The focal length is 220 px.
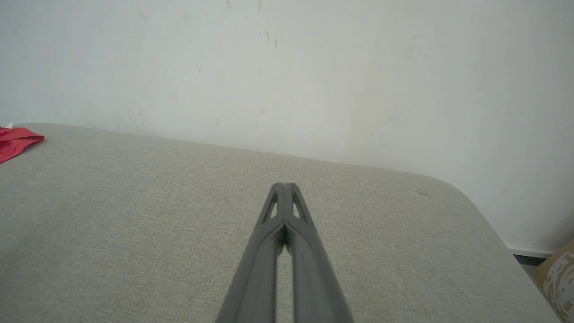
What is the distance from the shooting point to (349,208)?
328 mm

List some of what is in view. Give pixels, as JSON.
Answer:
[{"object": "garment", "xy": [17, 141]}]

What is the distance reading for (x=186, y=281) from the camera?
0.711ft

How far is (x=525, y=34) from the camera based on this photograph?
375mm

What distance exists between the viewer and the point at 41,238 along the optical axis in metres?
0.238

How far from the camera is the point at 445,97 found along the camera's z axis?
459 mm

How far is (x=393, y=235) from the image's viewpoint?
0.294 meters

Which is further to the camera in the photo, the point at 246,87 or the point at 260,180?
the point at 246,87

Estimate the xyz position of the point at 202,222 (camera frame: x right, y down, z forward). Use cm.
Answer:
(-10.3, 7.8, 27.8)

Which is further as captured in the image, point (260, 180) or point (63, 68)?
point (63, 68)

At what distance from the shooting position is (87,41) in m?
0.528

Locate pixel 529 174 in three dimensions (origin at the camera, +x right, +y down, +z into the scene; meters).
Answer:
(0.596, 0.034, 0.511)

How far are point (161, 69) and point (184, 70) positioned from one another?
2.50 inches

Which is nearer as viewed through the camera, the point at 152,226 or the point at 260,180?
the point at 152,226

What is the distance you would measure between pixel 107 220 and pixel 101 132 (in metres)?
0.346

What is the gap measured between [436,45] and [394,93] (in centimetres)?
11.1

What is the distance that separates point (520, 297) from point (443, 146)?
350 millimetres

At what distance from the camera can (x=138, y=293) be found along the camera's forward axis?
0.670 ft
